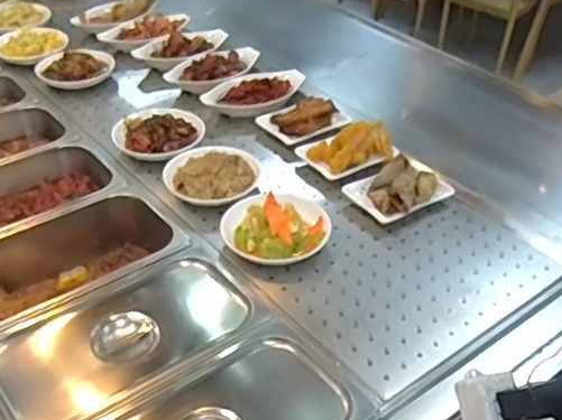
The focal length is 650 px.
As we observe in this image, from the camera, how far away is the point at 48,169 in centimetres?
108.9

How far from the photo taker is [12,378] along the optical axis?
0.688 meters

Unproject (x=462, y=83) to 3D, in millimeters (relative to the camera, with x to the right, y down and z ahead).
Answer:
(378, -258, 1386)

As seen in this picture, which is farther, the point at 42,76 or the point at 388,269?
the point at 42,76

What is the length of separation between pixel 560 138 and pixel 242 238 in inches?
25.20

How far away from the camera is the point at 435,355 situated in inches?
29.04

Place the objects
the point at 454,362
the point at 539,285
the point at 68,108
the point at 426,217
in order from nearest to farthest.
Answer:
the point at 454,362 < the point at 539,285 < the point at 426,217 < the point at 68,108

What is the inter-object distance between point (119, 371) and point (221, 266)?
0.645ft

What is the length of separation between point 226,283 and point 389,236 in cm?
24.3

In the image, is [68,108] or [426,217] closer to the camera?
[426,217]

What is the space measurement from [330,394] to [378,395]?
5.3cm

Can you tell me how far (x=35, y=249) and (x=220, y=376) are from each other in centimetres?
44.2

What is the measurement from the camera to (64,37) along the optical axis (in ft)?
4.491

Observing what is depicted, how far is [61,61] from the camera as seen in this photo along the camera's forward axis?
4.175 feet

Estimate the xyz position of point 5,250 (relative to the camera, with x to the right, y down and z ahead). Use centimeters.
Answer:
(-41.7, 6.3, 97.7)

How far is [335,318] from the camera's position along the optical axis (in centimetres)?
77.7

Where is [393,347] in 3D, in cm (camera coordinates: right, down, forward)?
(13.1, 16.2, 74.3)

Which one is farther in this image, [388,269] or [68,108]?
[68,108]

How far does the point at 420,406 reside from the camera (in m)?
0.667

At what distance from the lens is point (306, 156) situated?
102.8 centimetres

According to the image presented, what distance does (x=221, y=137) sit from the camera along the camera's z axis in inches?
43.75

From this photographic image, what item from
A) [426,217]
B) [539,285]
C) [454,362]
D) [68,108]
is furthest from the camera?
[68,108]

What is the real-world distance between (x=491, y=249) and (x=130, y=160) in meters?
0.570
